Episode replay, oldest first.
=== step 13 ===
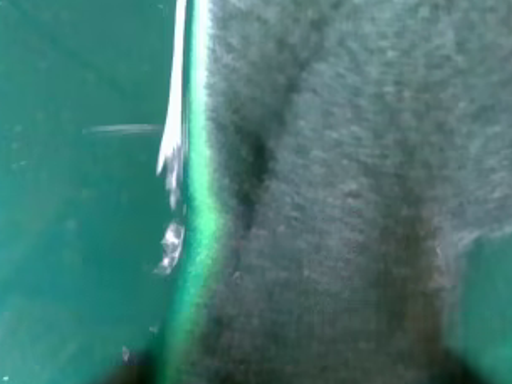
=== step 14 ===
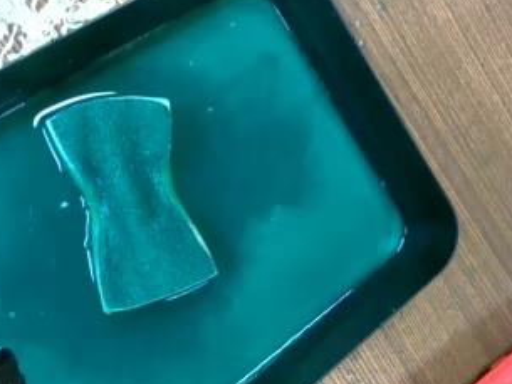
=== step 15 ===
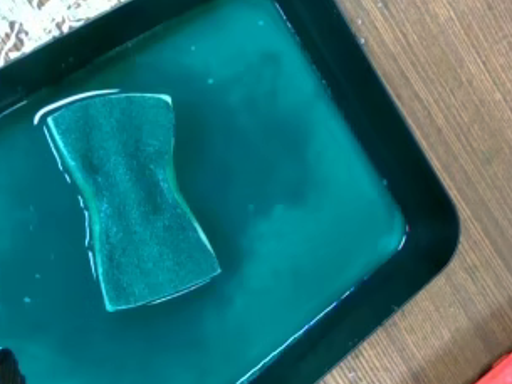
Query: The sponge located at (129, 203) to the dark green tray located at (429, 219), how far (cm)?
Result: 15.8 centimeters
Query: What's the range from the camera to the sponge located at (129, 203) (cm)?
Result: 24.0 centimeters
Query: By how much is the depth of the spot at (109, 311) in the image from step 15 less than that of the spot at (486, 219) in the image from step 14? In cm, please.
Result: 7.4 centimeters
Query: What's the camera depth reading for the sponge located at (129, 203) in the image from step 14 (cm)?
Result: 24.1 centimeters
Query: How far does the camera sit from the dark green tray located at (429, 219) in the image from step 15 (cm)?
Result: 29.2 centimeters
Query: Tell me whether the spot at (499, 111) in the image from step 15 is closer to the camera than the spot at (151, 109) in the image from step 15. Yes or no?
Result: No
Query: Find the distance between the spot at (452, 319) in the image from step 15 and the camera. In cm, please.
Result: 32.1 centimeters
